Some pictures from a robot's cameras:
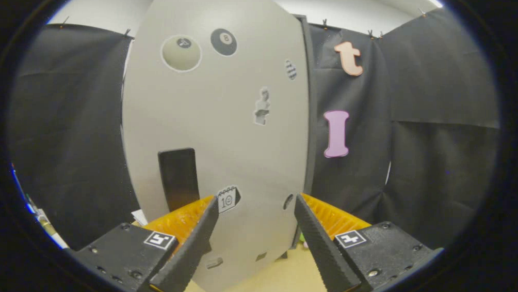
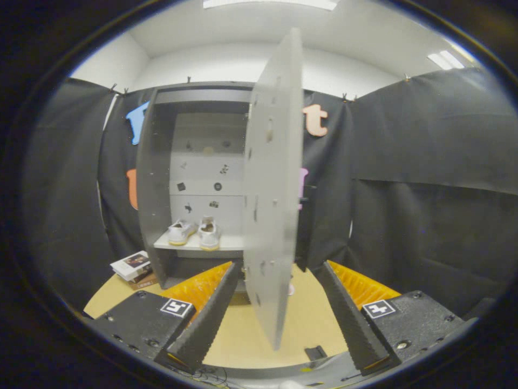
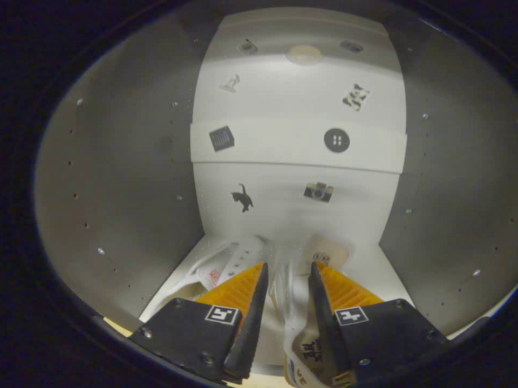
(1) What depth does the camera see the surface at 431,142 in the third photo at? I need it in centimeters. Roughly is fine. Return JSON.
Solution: {"value_cm": 14}
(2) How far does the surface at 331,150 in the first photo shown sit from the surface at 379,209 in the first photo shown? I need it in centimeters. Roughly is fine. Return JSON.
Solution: {"value_cm": 74}
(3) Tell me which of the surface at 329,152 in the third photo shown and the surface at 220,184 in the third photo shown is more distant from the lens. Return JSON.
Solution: {"value": "surface at 220,184 in the third photo shown"}
